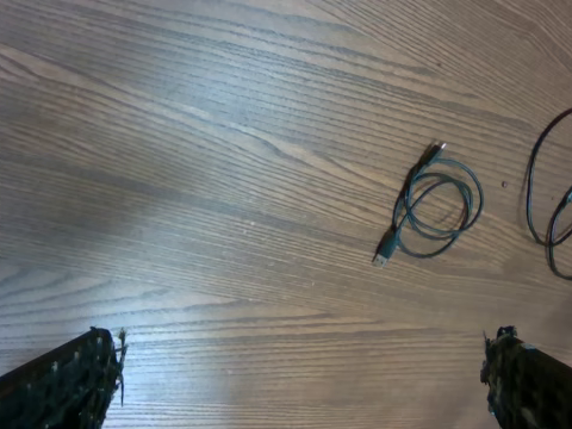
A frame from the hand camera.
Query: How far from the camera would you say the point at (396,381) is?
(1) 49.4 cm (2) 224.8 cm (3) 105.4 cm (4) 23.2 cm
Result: 1
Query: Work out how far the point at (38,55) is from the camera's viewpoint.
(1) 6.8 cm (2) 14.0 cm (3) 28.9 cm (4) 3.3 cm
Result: 3
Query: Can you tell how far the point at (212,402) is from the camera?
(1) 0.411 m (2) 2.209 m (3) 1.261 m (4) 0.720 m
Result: 1
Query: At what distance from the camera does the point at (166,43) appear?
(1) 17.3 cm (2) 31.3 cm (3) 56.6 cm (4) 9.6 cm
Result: 2
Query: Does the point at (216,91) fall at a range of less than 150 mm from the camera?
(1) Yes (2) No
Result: 2
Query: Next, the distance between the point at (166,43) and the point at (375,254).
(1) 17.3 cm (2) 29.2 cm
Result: 2
